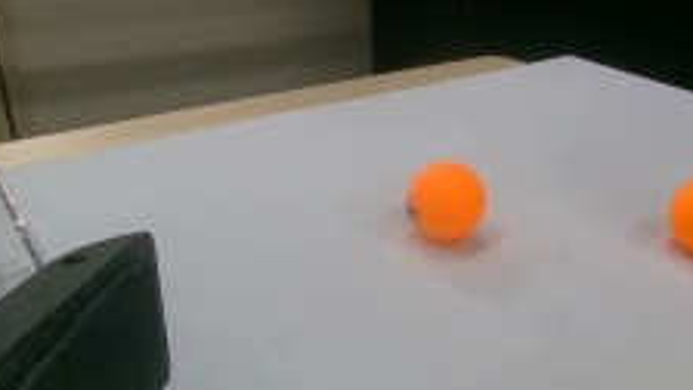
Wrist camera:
object width the orange ball at column 450, row 193: 3.8 cm
camera range to the orange ball at column 450, row 193: 32.4 cm
